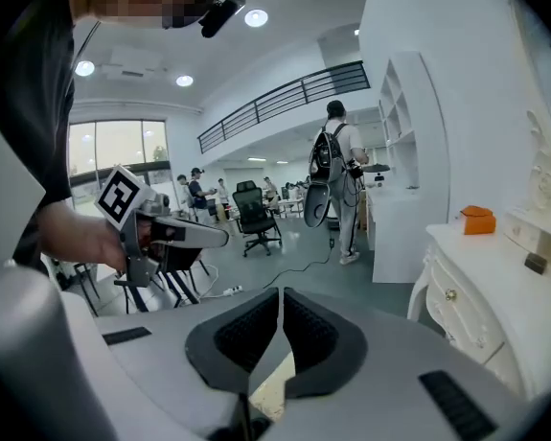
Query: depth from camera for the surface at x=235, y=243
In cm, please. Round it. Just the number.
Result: 270
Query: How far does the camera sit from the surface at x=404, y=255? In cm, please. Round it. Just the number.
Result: 94
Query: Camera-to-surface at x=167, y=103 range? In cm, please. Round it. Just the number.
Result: 317
